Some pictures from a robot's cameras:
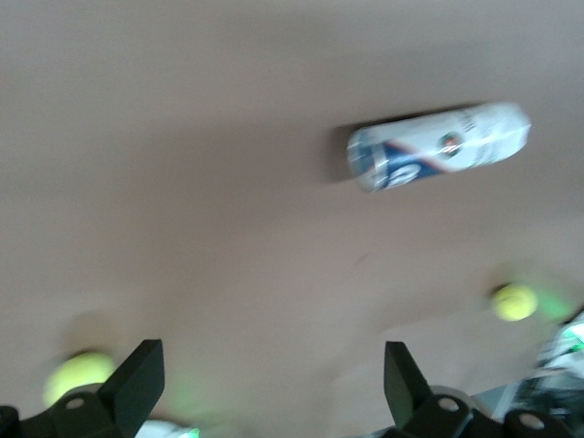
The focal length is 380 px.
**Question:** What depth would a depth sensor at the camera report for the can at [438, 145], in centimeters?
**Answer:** 42.8 cm

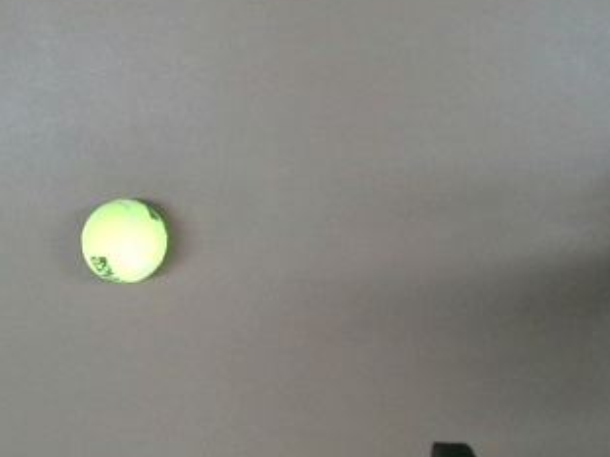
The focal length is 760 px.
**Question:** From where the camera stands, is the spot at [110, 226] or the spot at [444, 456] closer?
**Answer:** the spot at [444, 456]

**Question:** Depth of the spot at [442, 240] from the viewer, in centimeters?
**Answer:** 66.0 cm

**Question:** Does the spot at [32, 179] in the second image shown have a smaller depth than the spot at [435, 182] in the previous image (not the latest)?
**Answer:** nope

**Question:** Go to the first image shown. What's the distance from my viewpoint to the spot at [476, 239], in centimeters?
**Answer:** 63.8 cm

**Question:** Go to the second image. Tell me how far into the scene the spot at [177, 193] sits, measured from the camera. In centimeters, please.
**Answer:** 64.1 cm

